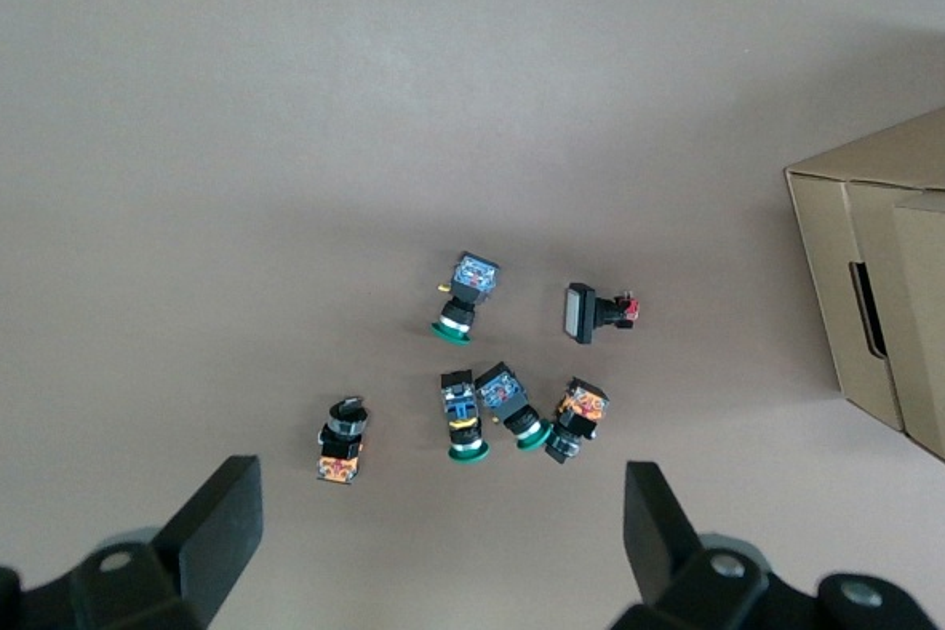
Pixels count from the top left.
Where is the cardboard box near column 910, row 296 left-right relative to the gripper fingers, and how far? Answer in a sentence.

That's 12.0 inches to the right.

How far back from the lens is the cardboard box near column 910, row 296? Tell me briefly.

Around 16.7 inches.

